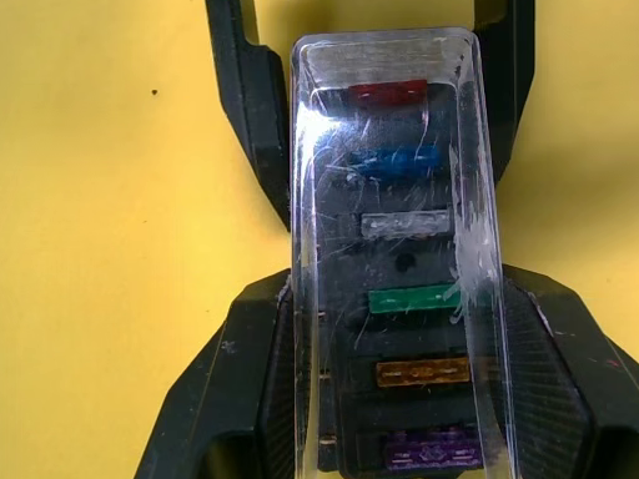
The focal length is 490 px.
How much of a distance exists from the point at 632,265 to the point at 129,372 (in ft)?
0.467

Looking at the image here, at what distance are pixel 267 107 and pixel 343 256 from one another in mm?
47

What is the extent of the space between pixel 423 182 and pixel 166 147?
0.276 ft

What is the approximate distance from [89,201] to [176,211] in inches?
1.01

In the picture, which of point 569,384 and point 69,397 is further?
point 69,397

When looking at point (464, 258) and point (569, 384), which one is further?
point (464, 258)

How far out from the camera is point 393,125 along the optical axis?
97 millimetres

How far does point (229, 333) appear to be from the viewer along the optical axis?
0.072m

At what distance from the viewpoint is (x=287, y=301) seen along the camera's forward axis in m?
0.082

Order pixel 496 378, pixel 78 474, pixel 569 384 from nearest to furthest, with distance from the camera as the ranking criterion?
pixel 569 384
pixel 496 378
pixel 78 474

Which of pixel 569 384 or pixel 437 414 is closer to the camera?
pixel 569 384

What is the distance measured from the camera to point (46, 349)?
0.134m

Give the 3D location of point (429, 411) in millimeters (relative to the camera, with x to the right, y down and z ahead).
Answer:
(20, 31, 88)

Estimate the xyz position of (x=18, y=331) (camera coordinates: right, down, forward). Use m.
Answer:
(-0.082, 0.025, 0.136)

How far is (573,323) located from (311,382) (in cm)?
4.6

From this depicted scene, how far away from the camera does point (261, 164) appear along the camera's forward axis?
0.122 m

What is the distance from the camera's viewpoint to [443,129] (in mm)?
96

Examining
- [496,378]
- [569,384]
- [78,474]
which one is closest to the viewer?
[569,384]

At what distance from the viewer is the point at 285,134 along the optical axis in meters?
0.120

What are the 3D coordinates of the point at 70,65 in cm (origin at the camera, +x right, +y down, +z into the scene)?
(-7.7, -5.4, 15.3)

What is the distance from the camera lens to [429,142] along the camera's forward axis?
0.096 meters

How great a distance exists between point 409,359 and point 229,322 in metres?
0.035

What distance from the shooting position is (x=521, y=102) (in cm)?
11.2
